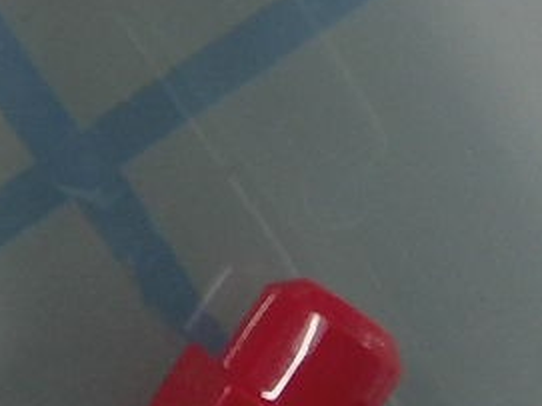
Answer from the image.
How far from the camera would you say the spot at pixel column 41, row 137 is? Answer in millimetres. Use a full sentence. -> Measured from the camera, the spot at pixel column 41, row 137 is 162 millimetres away.
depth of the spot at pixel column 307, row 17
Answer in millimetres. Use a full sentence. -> The spot at pixel column 307, row 17 lies at roughly 175 millimetres from the camera.
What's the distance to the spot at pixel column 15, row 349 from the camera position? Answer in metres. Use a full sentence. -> Measured from the camera, the spot at pixel column 15, row 349 is 0.163 metres away.
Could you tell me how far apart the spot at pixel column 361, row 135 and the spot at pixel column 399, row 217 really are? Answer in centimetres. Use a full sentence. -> The distance from the spot at pixel column 361, row 135 to the spot at pixel column 399, row 217 is 1.8 centimetres.
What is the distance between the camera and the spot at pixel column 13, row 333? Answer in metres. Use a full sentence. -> Measured from the camera, the spot at pixel column 13, row 333 is 0.163 metres away.
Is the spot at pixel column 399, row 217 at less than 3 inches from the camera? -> no
